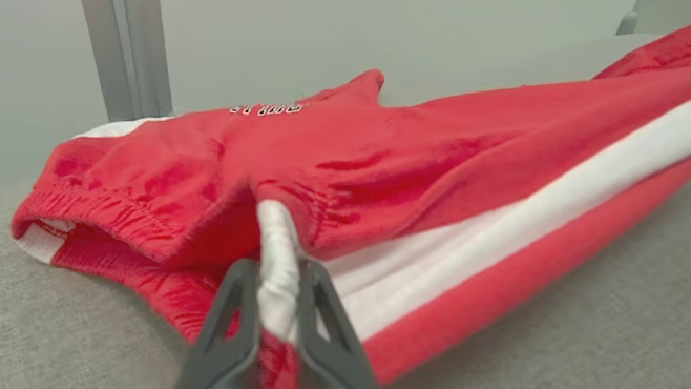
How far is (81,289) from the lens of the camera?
19.5 cm

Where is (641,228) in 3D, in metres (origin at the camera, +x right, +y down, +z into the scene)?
(0.137, 0.017, 0.263)

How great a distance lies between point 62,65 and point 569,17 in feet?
2.765

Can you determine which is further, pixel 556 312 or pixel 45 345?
pixel 556 312

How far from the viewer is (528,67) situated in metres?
0.462

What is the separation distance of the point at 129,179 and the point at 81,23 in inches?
16.59

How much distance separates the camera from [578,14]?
1000mm

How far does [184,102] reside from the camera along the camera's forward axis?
62.3 cm

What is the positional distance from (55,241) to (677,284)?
0.265m

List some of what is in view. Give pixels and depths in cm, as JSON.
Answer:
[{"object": "grey metal post", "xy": [143, 5], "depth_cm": 54.4}]

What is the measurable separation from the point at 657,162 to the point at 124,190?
7.81 inches

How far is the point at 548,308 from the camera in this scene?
21.3 cm

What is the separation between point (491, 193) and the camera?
0.566 feet

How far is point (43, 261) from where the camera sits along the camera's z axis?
20.8 cm

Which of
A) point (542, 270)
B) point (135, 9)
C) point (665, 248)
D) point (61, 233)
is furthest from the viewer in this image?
point (135, 9)

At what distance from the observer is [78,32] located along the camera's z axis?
0.522 metres

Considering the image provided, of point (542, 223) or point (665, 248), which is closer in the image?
point (542, 223)

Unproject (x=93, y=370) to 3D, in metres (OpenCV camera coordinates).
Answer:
(-0.087, 0.061, 0.163)
